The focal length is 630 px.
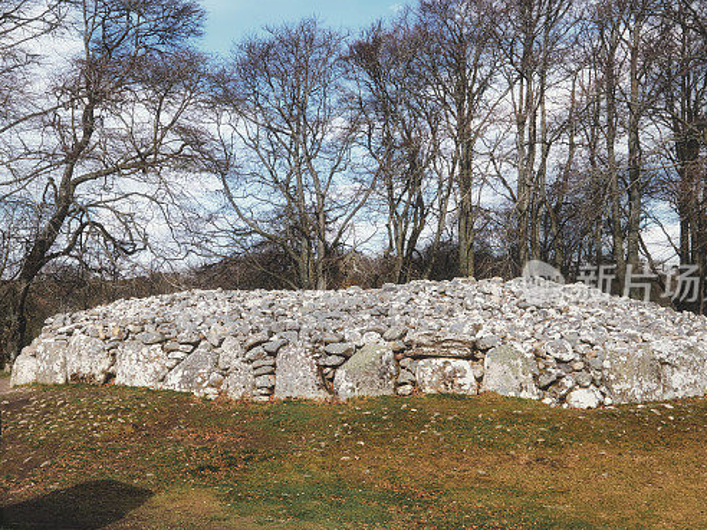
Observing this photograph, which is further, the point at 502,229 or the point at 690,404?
the point at 502,229

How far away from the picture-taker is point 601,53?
77.5 ft

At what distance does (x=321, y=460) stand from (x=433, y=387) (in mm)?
3315

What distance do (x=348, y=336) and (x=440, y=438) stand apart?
3351 mm

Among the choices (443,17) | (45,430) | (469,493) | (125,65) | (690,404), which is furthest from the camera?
(443,17)

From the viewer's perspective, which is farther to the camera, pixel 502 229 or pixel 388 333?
pixel 502 229

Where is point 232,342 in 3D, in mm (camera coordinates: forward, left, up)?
(12255, 2442, -1551)

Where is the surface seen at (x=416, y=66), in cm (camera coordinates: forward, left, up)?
(2600, -239, 795)

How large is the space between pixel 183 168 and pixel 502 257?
64.3 ft

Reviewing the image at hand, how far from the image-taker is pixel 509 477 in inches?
325

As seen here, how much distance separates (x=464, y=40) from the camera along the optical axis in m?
25.1

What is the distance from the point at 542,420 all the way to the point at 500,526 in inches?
145

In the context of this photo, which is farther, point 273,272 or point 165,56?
point 273,272

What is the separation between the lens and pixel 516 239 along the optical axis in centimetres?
2652

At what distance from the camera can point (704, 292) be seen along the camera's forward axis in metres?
21.0

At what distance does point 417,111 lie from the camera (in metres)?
26.4

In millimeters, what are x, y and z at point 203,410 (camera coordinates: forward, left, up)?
(10833, 2685, -2588)

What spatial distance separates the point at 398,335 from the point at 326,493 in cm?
482

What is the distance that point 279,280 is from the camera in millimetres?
29299

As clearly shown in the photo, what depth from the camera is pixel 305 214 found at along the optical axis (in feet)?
84.1

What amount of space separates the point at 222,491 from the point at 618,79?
67.3ft

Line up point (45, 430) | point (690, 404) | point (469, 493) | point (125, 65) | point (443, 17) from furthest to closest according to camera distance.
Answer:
point (443, 17)
point (125, 65)
point (690, 404)
point (45, 430)
point (469, 493)

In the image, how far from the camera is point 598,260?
28.6 meters
